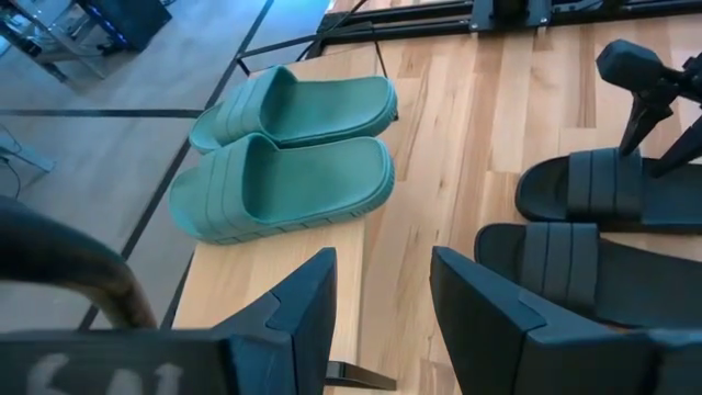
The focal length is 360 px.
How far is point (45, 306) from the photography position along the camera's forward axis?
1894 mm

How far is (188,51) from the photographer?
2.82 m

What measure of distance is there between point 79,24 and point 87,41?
188 millimetres

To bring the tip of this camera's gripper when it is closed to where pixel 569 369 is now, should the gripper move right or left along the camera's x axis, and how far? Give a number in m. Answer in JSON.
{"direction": "right", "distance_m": 0.019}

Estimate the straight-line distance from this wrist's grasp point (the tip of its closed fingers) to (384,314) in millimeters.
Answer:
368

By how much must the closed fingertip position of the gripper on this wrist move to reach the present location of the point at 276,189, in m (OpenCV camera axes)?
(-0.090, -0.031, 0.264)

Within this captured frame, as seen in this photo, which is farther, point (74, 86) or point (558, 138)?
point (74, 86)

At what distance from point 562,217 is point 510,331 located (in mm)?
417

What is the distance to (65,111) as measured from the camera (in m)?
2.95

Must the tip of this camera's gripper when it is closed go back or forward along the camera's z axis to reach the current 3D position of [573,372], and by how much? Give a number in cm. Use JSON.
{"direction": "back", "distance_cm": 6.2}

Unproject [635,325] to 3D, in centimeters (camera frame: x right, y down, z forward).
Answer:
(27.7, 12.2, 34.5)

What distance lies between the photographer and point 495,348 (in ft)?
0.22

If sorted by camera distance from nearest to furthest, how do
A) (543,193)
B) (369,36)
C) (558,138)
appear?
(543,193) < (558,138) < (369,36)

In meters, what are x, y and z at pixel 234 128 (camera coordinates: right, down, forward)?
(-0.135, -0.082, 0.402)

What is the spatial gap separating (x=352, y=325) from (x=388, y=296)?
0.528ft

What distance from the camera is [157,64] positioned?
2875 mm

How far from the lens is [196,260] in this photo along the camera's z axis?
40.0cm

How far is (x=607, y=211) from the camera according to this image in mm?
384

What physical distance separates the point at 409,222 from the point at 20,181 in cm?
328.5

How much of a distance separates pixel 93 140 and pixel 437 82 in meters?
2.83

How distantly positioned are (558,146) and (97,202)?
2546 mm

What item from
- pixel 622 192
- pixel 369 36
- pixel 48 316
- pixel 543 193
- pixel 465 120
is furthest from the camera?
pixel 48 316

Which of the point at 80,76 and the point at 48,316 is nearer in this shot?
the point at 48,316

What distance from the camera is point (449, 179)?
0.52m

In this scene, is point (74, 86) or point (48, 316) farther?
point (74, 86)

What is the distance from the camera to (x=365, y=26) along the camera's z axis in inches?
29.50

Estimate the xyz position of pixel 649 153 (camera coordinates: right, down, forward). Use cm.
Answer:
(38.6, -6.2, 45.7)
